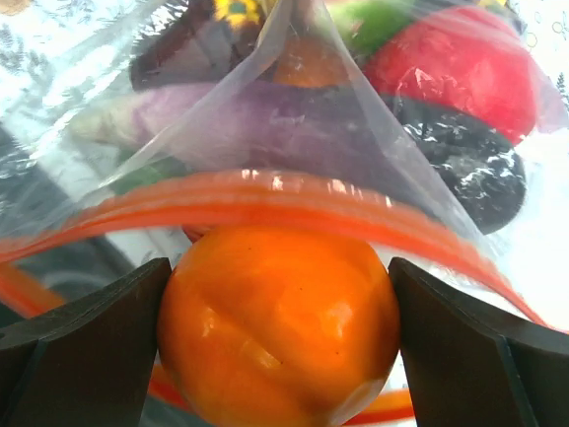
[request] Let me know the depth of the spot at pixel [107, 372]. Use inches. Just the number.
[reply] 3.7
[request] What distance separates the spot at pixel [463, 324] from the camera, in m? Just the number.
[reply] 0.086
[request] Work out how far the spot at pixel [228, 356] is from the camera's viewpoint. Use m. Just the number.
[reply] 0.102
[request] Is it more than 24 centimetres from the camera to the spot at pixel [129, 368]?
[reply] Nope.
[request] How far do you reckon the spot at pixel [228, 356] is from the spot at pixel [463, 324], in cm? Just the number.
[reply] 5.9
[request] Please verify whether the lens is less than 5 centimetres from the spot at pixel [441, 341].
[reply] Nope.
